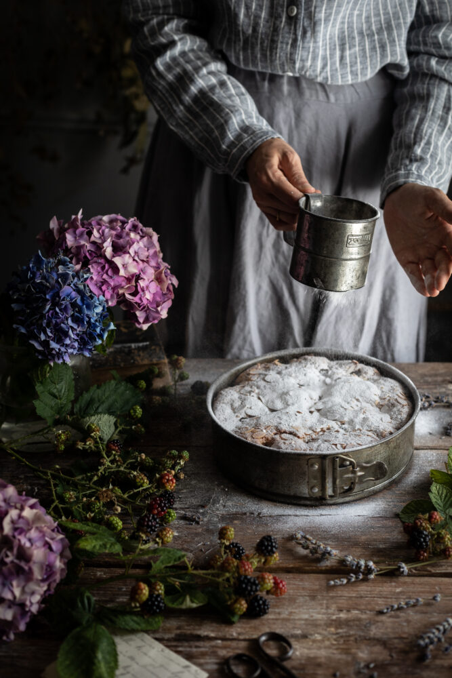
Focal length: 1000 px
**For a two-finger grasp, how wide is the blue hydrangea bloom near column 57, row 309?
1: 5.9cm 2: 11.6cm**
2

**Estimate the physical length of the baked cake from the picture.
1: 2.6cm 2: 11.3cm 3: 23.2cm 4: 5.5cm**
3

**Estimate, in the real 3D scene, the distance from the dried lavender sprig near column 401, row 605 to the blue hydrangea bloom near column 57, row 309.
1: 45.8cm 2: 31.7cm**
1

